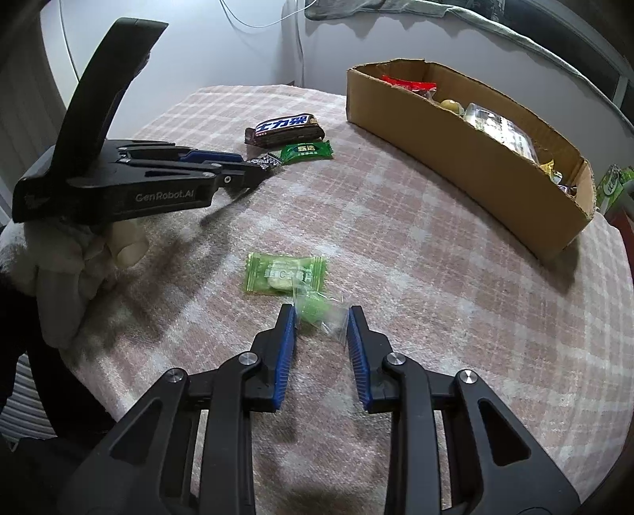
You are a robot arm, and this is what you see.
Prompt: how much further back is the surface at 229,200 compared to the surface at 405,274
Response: About 0.041 m.

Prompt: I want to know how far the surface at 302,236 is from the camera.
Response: About 0.160 m.

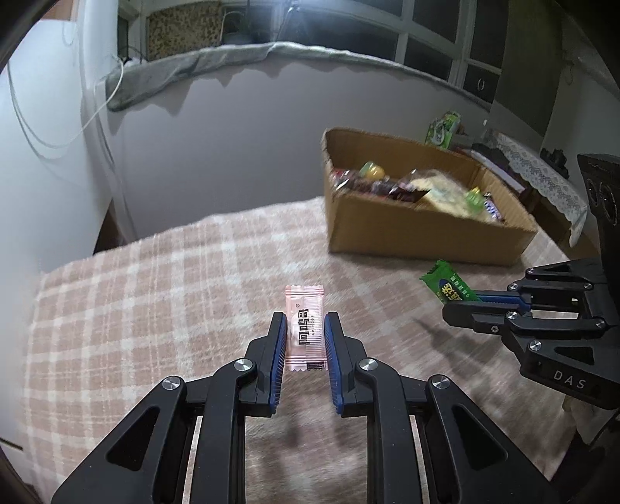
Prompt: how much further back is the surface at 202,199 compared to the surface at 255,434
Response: About 0.514 m.

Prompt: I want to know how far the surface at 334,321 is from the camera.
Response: About 0.113 m.

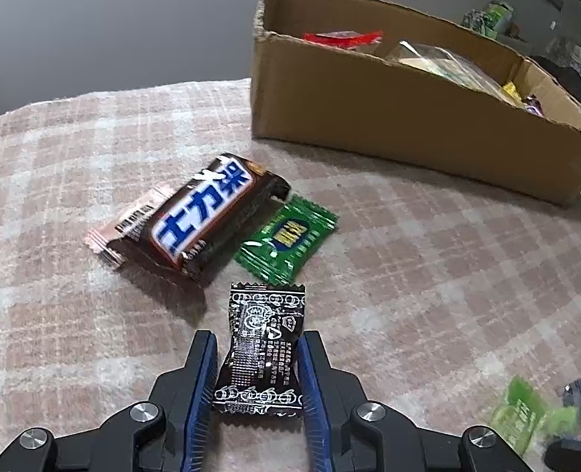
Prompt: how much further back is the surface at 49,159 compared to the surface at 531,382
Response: About 0.040 m.

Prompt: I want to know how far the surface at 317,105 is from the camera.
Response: About 0.188 m.

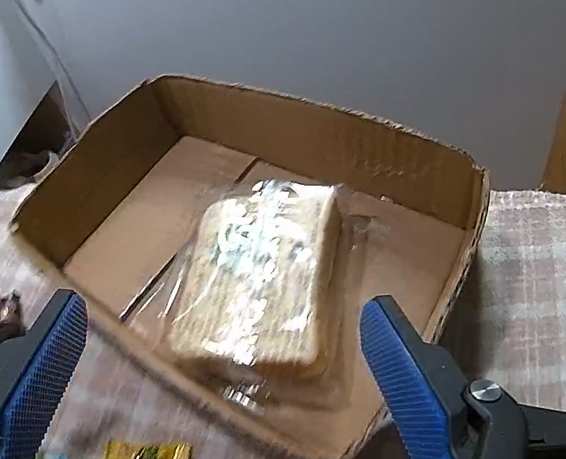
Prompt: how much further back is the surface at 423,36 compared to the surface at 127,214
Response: About 0.288 m.

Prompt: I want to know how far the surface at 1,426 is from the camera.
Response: About 0.062 m.

